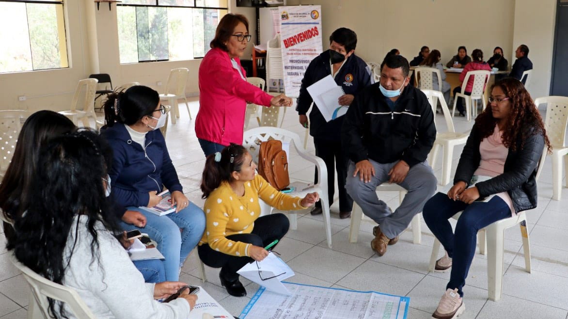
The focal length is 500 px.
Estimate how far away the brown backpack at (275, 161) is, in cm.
310.7
